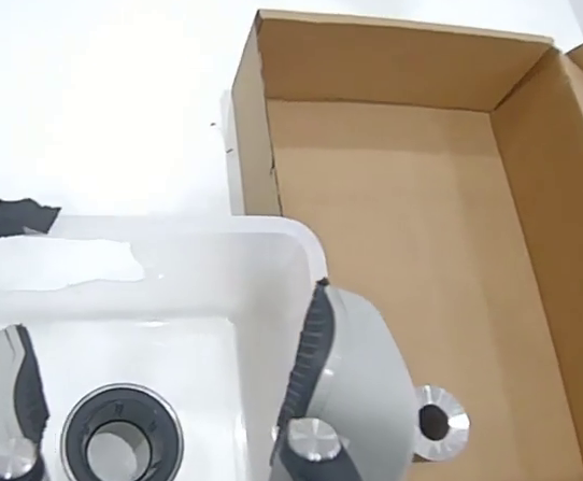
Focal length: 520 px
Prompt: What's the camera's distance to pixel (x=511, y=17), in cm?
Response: 50.5 cm, roughly.

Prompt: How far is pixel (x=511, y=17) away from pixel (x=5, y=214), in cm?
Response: 46.8 cm

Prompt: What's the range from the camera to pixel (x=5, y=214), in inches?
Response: It's 7.4 in away.

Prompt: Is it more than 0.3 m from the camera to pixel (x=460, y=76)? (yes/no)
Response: yes

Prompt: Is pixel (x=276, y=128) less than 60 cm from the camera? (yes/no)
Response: yes

